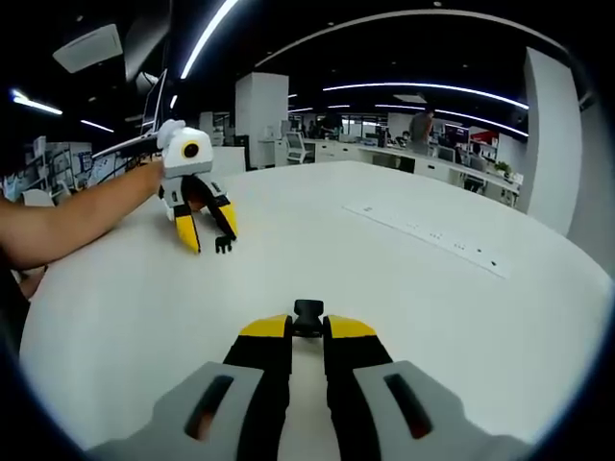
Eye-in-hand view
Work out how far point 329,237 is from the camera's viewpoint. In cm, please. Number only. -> 25.1
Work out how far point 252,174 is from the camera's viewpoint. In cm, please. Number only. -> 61.6
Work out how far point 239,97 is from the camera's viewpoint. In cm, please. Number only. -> 408.8
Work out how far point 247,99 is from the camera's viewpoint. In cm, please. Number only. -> 387.2
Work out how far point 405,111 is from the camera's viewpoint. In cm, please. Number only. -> 428.1
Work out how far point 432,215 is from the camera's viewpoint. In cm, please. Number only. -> 32.6
